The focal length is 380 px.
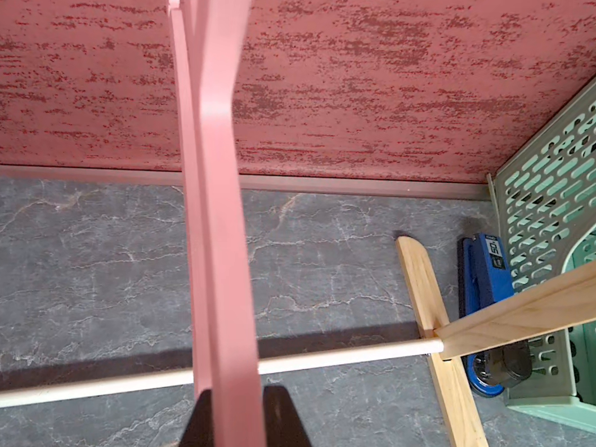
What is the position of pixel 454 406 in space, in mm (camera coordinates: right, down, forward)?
(144, 161, 403)

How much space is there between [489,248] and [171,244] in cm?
35.2

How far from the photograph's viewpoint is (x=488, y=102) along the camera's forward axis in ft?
1.333

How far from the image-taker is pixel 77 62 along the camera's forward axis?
1.073ft

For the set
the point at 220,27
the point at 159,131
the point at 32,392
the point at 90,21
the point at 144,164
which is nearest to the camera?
the point at 220,27

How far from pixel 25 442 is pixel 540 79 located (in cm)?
58.3

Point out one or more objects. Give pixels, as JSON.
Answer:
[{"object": "pink hanger", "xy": [215, 206]}]

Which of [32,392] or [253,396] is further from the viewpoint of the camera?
[32,392]

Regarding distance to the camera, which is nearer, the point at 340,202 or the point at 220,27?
the point at 220,27

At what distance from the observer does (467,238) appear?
0.477 meters

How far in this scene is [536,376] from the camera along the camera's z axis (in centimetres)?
38.7

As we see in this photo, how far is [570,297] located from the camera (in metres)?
0.258

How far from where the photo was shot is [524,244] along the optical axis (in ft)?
1.450

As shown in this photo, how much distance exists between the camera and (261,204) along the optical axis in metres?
0.472

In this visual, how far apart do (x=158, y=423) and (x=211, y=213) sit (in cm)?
37.0

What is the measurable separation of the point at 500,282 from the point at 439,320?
0.071 m

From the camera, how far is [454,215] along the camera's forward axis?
0.498 m

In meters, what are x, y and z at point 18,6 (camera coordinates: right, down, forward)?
(-0.233, -0.169, 0.273)
